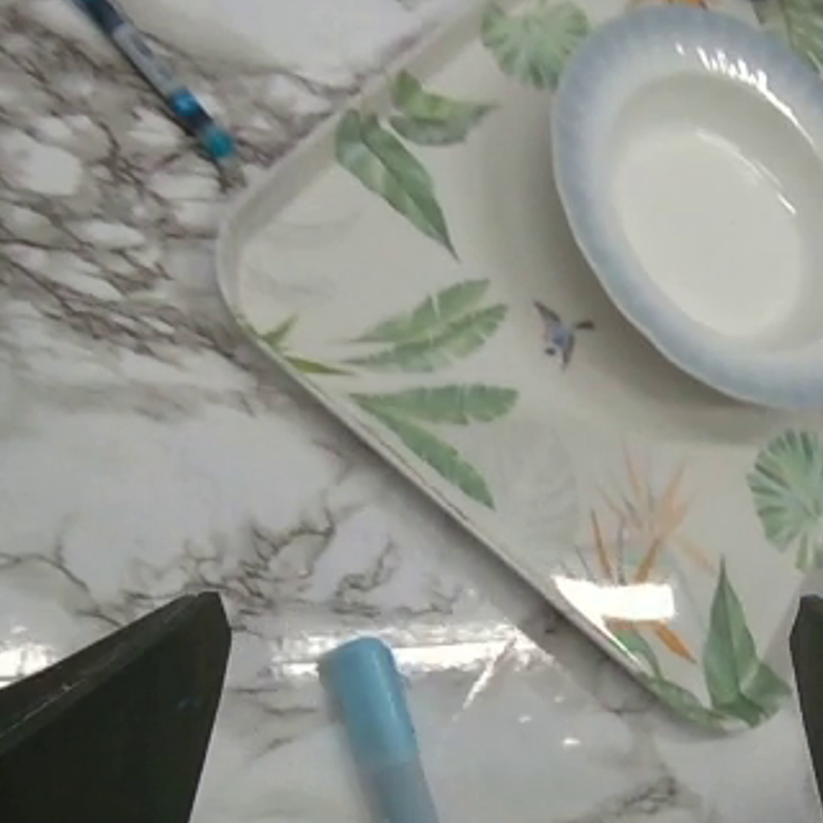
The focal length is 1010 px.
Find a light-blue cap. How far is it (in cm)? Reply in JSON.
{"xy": [358, 672], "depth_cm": 36.3}
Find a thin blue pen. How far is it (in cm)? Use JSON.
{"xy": [212, 137], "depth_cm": 39.8}
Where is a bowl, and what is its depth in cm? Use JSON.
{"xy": [731, 204], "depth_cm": 50.8}
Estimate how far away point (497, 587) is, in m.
0.41
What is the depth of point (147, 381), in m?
0.37
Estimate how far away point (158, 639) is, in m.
0.12
